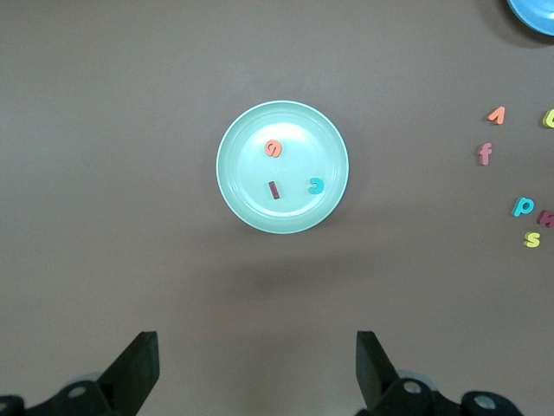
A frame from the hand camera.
| the green plate located at 283,194 - width | 20 centimetres |
